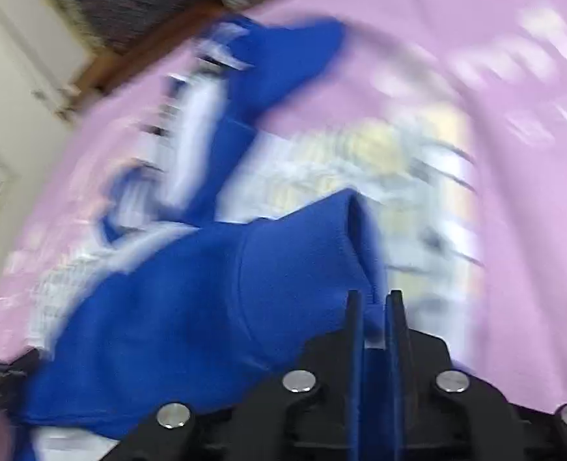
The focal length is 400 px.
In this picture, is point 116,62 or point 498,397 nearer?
point 498,397

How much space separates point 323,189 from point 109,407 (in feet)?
0.559

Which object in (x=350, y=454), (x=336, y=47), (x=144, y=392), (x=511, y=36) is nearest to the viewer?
(x=350, y=454)

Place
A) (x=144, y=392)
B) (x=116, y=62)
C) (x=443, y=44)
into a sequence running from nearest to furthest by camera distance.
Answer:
1. (x=144, y=392)
2. (x=443, y=44)
3. (x=116, y=62)

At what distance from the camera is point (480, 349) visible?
0.417 feet

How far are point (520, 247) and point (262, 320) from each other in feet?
0.346

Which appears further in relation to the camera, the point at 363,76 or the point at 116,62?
the point at 116,62

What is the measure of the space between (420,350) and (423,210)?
0.264 ft

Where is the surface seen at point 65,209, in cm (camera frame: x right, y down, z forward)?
(-28.7, -2.2, 46.3)

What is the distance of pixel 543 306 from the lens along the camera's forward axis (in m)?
0.121

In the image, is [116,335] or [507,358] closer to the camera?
[507,358]

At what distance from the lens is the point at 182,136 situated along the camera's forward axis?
0.262m

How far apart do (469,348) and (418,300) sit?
1.03 inches

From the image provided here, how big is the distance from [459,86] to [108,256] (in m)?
0.261

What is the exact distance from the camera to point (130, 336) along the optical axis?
0.202 meters

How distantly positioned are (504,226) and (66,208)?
1.617 feet

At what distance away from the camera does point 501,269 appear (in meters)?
0.139

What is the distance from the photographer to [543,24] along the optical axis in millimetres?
201

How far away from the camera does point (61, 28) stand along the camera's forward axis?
1273 mm

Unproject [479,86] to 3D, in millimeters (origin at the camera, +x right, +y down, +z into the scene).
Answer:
(110, -84, 198)

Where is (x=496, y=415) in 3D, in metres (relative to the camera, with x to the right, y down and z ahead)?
(0.038, 0.036, 0.061)

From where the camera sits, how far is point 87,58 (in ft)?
4.598

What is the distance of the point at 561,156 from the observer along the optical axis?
0.482 feet
